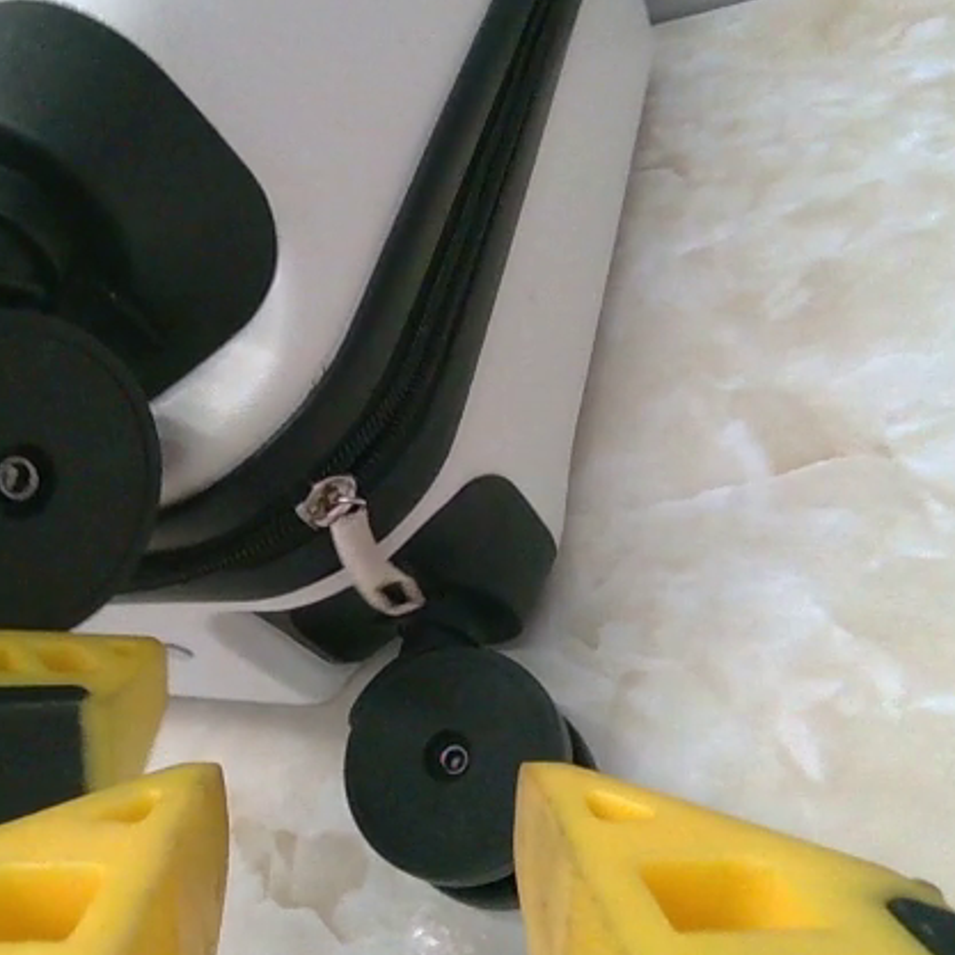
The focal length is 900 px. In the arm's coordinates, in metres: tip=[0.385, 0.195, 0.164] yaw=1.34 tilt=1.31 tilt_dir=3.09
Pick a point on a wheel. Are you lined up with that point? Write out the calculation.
Wheel: at (447, 756)
Going straight down, the gripper lands: below the image
Gap right in the image ≈ -0.043 m
Gap up in the image ≈ 0.063 m
Image right, in the arm's axes = (cos(yaw), sin(yaw)) = (cos(1.34), sin(1.34)) = (0.229, 0.973)
Image up, in the arm's axes = (-sin(yaw), cos(yaw)) = (-0.973, 0.229)
Move = gap right × image right + gap up × image up = -0.043 × (0.229, 0.973) + 0.063 × (-0.973, 0.229) = (-0.071, -0.027) m
New position = tip + move = (0.385, 0.195) + (-0.071, -0.027) = (0.314, 0.168) m
Length of the move = √((-0.071)² + (-0.027)²) = 0.076 m
Lined up (within 0.02 m)? 0.076 ≥ 0.02, so no
